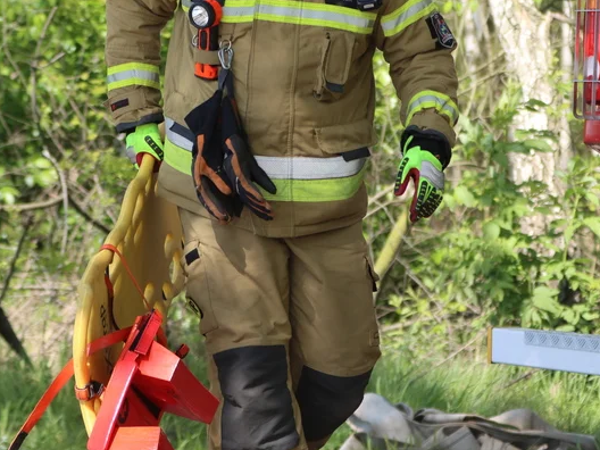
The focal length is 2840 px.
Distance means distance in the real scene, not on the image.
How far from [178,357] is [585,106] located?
2216 mm

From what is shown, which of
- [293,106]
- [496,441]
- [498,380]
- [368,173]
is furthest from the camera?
[368,173]

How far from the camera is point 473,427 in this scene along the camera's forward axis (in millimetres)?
11178

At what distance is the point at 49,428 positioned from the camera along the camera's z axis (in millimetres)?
11389

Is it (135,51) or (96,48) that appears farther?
(96,48)

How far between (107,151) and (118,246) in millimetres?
7635

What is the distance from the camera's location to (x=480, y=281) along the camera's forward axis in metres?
14.4

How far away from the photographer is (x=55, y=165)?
14.7 m

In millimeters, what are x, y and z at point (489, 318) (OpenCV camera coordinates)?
(956, 473, 14336)

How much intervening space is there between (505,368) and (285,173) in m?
5.47

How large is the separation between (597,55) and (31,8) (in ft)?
25.1

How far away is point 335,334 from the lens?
8.09 metres

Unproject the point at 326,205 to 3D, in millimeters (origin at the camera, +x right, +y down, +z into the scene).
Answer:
(74, -55, 7910)

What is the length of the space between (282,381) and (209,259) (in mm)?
403

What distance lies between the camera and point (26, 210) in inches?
686

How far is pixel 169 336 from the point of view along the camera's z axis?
13562mm

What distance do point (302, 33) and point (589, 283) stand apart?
625 centimetres

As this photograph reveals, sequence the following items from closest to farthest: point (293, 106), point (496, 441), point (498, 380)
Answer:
1. point (293, 106)
2. point (496, 441)
3. point (498, 380)

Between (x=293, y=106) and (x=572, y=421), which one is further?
(x=572, y=421)

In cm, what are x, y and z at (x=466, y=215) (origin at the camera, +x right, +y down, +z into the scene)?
(91, -5, 1543)

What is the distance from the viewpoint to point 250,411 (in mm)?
7736

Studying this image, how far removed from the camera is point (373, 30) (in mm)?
8101

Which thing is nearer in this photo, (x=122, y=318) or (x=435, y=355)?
(x=122, y=318)
